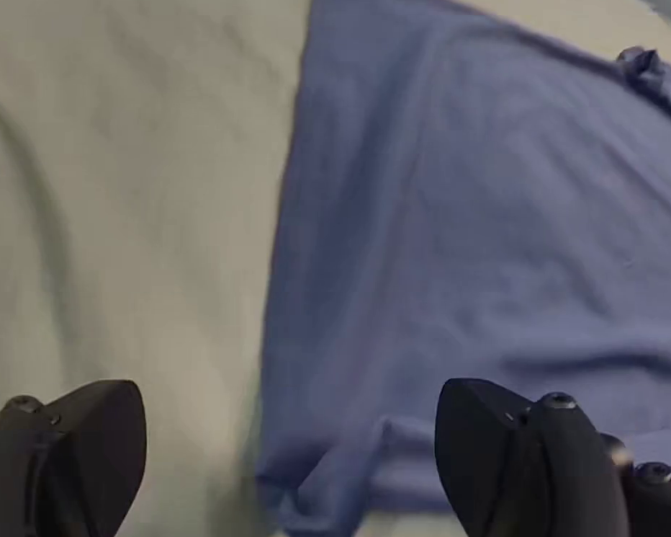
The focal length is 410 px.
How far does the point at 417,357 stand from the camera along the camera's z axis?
0.20 m

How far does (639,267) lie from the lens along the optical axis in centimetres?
26.4

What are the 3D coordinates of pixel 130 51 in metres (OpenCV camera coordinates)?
(-0.151, -0.157, 0.245)

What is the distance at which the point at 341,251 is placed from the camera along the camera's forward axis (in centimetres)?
21.2

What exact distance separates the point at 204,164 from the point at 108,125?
2.78 inches

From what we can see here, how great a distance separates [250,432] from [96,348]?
7.8 cm

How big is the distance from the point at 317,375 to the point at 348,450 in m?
0.04

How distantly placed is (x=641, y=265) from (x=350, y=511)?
0.27 meters

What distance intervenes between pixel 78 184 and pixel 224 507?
179mm

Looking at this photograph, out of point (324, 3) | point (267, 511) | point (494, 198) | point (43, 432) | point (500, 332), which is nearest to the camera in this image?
point (43, 432)

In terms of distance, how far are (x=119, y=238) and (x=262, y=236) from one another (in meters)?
0.07

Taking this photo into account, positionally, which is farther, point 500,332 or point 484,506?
point 500,332

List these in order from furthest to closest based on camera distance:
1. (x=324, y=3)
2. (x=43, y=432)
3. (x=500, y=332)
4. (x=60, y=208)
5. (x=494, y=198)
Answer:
(x=324, y=3), (x=494, y=198), (x=500, y=332), (x=60, y=208), (x=43, y=432)

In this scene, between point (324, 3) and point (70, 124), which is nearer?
point (70, 124)

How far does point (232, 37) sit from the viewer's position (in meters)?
0.27

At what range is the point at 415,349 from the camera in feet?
0.66

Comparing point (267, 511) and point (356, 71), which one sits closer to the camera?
point (267, 511)

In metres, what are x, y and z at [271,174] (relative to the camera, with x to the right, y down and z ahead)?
(-0.036, -0.052, 0.223)

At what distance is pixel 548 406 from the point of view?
83 millimetres

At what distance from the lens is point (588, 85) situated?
37.5 cm

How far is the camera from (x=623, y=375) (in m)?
0.22

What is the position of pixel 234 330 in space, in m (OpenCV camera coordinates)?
(-0.045, 0.029, 0.182)

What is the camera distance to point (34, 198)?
0.593ft
